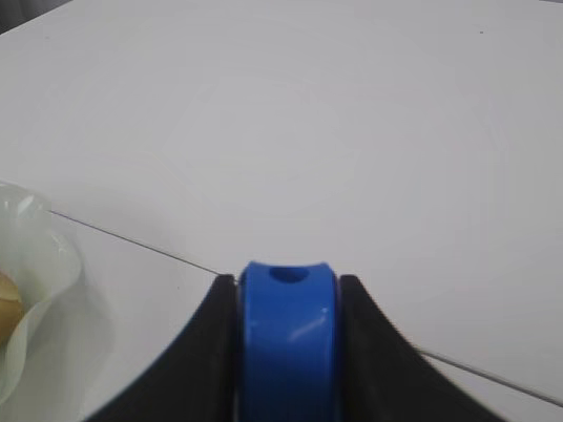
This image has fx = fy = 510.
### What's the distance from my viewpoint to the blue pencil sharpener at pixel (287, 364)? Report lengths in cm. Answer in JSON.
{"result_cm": 9.2}

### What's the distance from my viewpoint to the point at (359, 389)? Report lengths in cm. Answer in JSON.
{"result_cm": 7.9}

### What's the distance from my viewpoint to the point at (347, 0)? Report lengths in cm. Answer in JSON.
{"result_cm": 71.0}

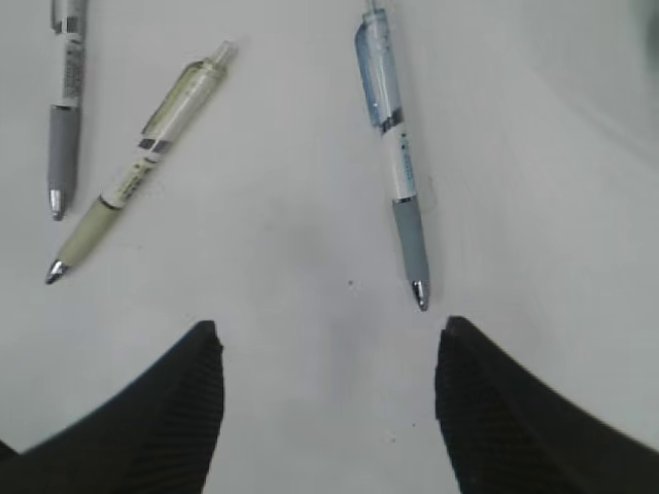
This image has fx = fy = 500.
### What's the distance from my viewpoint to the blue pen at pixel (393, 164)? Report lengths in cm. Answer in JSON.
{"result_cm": 23.2}

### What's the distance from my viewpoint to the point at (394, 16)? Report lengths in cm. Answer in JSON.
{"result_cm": 23.0}

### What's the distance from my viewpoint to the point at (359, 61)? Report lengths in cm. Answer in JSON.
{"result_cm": 23.0}

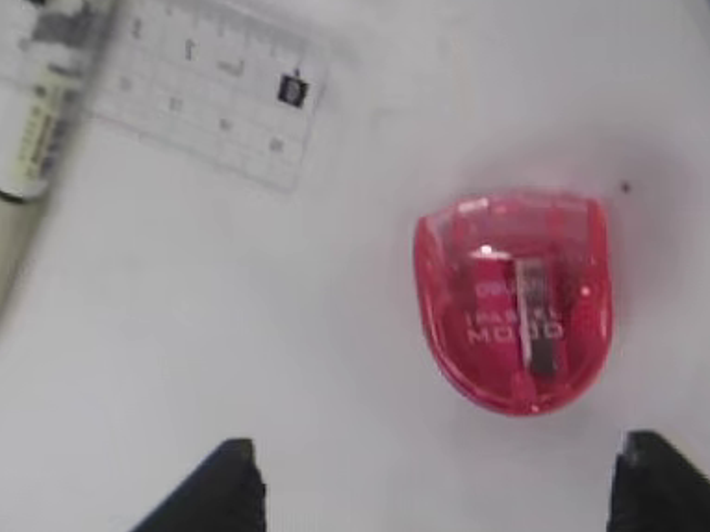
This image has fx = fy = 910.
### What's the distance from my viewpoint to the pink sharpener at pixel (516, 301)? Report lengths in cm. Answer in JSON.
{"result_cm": 16.8}

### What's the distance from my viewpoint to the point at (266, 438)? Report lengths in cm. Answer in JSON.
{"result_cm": 20.9}

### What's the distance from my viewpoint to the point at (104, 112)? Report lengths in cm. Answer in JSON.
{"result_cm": 18.7}

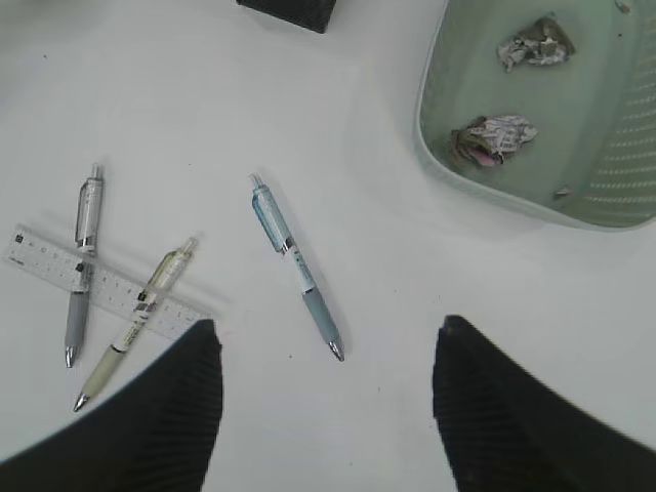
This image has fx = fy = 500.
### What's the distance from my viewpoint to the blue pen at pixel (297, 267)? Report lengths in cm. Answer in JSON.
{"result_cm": 36.3}

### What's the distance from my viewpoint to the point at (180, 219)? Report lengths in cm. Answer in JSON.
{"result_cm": 37.6}

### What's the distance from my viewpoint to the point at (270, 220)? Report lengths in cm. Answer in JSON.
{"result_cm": 36.8}

